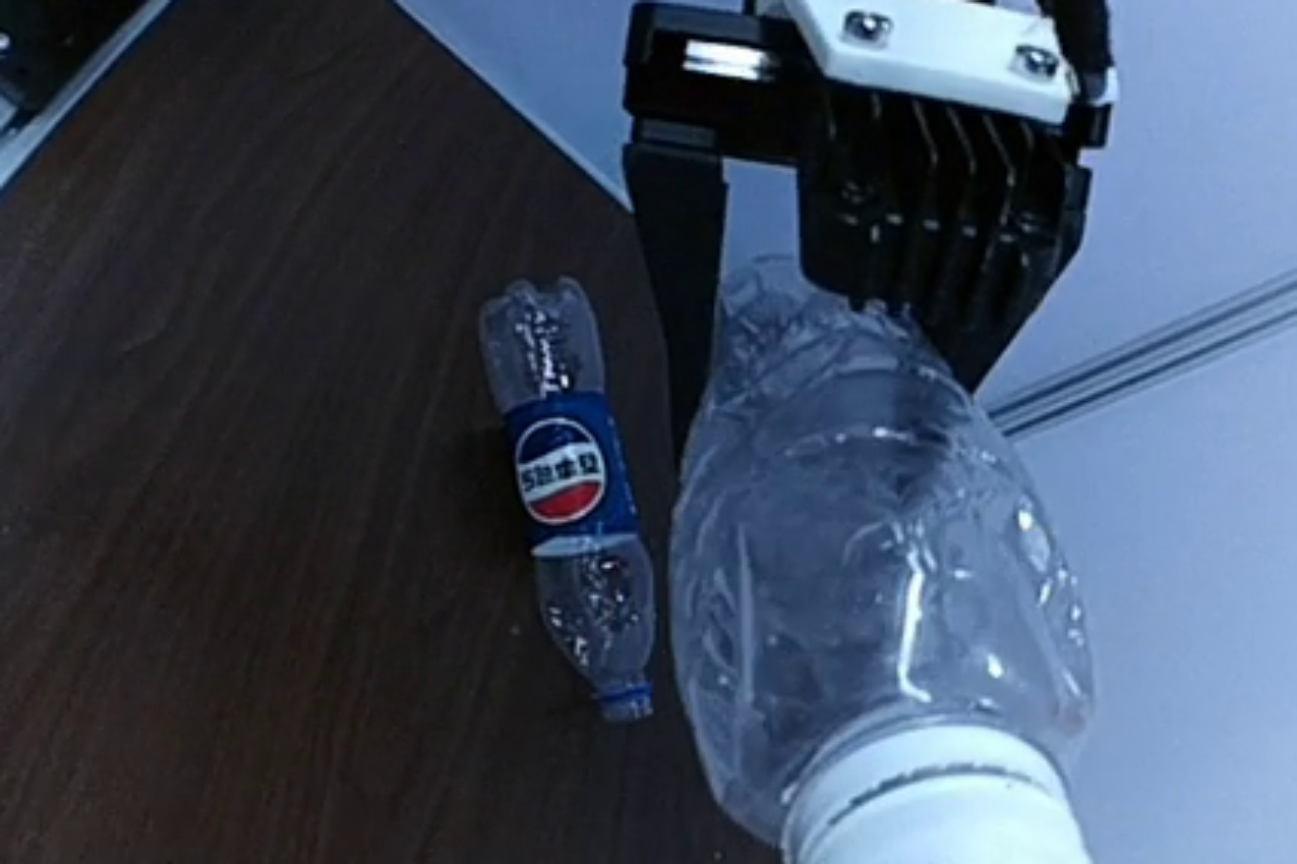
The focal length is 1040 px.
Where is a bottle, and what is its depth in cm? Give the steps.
Pixel: (541, 334)
Edges: (528, 286), (626, 721)
Size in the image = sqrt((626 - 528)^2 + (721 - 286)^2) = 446 px
True size: about 23.0 cm
Depth = focal length * true size / size in the image = 1040 * 23.0 / 446 = 53.6 cm
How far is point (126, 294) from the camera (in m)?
0.386
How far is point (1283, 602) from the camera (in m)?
0.673
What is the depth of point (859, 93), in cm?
14.6
